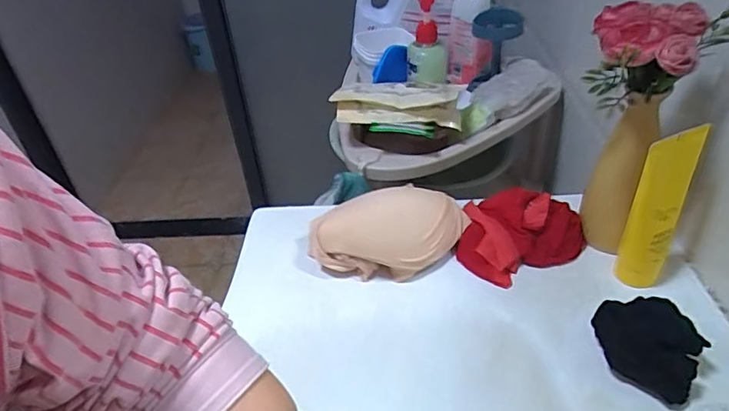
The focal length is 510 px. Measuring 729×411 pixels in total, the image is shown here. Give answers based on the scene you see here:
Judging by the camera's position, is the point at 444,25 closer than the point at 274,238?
No

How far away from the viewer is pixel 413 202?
0.527m

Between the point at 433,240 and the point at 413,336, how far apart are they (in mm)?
96

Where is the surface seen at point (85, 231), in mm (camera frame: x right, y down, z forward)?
(-138, 13, 254)

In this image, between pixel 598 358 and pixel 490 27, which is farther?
pixel 490 27

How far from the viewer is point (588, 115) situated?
816 millimetres

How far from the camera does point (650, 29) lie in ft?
1.266

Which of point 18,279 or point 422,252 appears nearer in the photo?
point 18,279

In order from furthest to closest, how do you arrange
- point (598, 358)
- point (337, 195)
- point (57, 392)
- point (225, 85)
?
point (225, 85) > point (337, 195) > point (598, 358) > point (57, 392)

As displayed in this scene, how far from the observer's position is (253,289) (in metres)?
0.512

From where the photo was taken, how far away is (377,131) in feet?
2.215

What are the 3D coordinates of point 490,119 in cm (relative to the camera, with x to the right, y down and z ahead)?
(17.6, -12.0, 71.7)

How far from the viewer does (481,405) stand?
1.478 ft

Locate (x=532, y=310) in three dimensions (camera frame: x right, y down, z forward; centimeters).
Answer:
(15.6, 9.8, 47.7)

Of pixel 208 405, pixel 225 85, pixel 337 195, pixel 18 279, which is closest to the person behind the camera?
pixel 18 279

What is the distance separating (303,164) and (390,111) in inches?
42.38

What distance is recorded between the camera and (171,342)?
0.887 feet

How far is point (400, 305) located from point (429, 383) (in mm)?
76

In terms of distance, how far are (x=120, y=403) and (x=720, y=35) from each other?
1.593ft

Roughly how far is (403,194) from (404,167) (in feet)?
0.406

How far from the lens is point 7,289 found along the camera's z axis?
0.205 metres

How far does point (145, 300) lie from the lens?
268 mm

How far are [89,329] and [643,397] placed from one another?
387 millimetres
